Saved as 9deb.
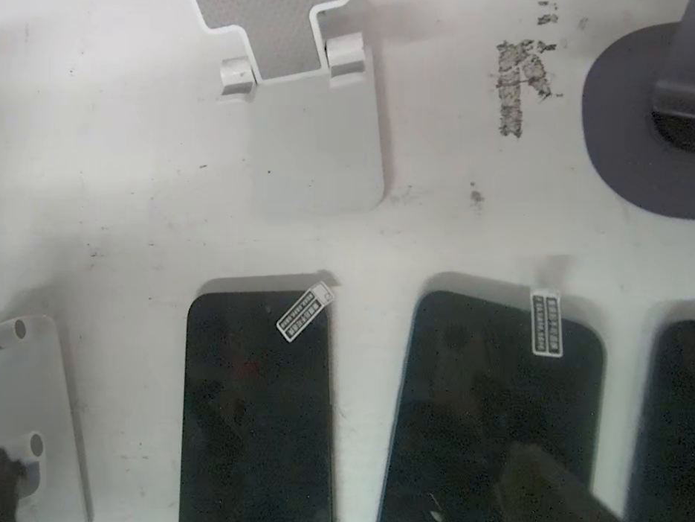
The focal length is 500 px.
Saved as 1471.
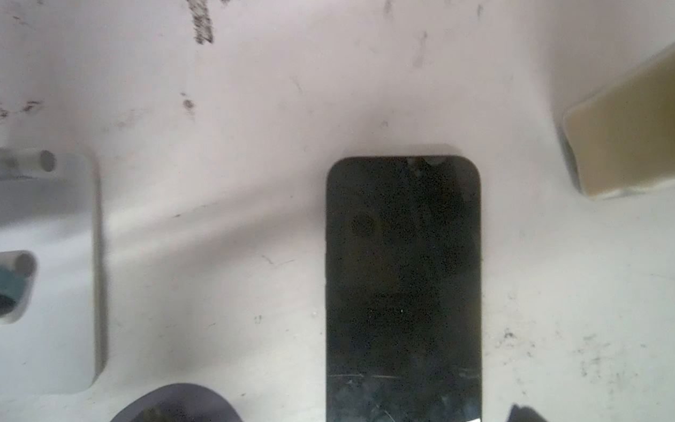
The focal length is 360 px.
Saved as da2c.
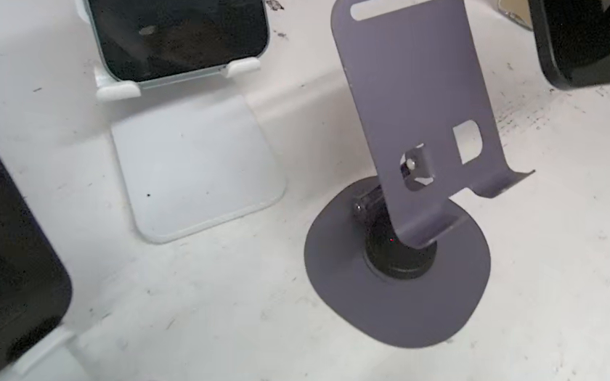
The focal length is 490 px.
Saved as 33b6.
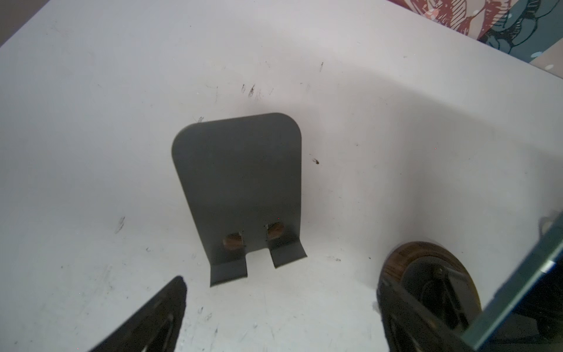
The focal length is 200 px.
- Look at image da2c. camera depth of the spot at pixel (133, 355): 20.2cm
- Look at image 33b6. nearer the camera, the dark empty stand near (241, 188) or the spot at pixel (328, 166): the dark empty stand near (241, 188)
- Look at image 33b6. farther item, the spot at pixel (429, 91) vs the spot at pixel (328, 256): the spot at pixel (429, 91)
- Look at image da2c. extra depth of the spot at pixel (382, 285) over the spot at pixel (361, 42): 6.0cm
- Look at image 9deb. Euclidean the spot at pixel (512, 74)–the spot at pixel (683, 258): 9.9cm
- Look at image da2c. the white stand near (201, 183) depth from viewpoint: 24.5cm
